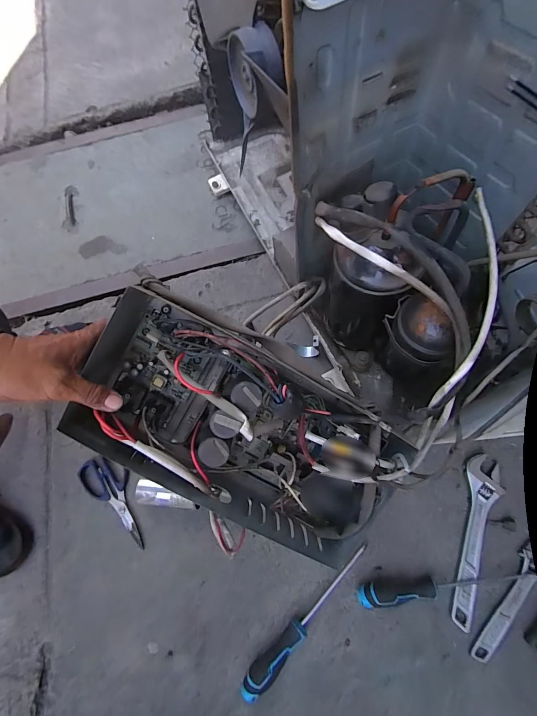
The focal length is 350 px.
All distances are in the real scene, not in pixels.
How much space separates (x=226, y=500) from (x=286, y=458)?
8.5cm

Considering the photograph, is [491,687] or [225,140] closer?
[491,687]

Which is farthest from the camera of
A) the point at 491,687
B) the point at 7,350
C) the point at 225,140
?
the point at 225,140

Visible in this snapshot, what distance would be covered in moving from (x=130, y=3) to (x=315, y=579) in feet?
5.194

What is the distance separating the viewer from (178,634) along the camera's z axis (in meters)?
0.522

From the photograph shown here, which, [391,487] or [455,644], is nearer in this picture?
[391,487]

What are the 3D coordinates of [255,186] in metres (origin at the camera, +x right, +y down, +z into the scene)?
(-0.029, -0.389, 0.787)

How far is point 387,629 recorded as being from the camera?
0.506 metres

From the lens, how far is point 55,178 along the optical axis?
0.869 metres

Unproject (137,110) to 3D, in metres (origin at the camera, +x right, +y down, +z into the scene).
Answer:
(-0.341, -0.645, 0.904)

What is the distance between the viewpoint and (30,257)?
0.800 meters

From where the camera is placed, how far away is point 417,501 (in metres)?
0.565

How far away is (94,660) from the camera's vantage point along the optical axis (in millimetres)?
510

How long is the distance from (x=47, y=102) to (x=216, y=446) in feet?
3.613

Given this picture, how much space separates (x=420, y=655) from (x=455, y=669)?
0.047m

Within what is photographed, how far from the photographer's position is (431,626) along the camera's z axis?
1.647 ft

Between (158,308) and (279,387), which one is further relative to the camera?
(158,308)

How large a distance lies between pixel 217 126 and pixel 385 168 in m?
0.523

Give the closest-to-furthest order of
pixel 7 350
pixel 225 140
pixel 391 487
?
pixel 7 350
pixel 391 487
pixel 225 140

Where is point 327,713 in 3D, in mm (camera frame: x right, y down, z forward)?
(81, 486, 474)

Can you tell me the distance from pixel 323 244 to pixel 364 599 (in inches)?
20.68

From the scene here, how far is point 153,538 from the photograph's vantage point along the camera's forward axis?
0.563m

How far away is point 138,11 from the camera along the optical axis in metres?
1.030
